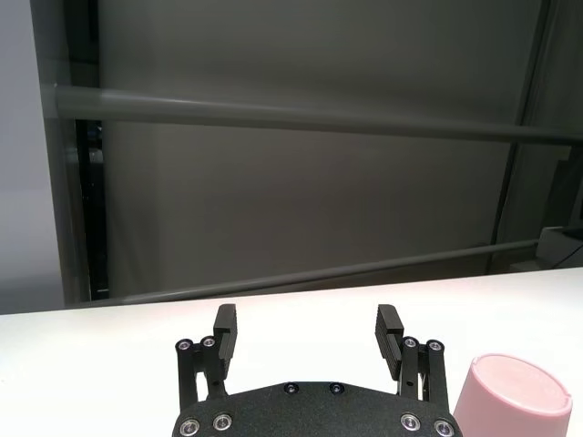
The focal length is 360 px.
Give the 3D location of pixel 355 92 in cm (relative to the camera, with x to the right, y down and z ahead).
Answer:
(18.1, -33.8, 95.9)

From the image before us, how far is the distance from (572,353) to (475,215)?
1019 mm

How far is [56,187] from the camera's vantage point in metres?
0.445

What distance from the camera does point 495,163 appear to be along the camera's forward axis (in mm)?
1280

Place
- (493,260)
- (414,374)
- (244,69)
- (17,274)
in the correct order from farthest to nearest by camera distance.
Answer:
1. (493,260)
2. (244,69)
3. (17,274)
4. (414,374)

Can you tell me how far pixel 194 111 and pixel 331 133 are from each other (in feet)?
1.497

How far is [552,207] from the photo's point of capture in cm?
124.1

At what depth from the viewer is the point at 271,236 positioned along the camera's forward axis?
960mm

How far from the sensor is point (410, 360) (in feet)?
0.434

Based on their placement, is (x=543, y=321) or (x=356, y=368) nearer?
(x=356, y=368)

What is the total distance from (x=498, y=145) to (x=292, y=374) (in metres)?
1.265

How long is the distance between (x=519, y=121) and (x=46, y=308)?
4.862ft

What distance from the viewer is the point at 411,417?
0.097 metres

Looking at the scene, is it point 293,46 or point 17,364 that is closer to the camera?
point 17,364

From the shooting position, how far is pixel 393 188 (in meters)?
1.103

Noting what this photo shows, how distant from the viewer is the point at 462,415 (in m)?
0.216

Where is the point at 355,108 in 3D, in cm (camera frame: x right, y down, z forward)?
(18.3, -29.7, 96.8)

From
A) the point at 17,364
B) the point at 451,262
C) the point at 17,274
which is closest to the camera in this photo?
the point at 17,364

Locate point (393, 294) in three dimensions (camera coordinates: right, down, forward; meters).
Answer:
(0.145, 0.106, 0.490)

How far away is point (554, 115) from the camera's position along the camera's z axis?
1344 millimetres

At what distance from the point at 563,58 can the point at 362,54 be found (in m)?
0.869

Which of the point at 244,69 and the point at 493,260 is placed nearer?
the point at 244,69

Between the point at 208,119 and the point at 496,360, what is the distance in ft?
1.746
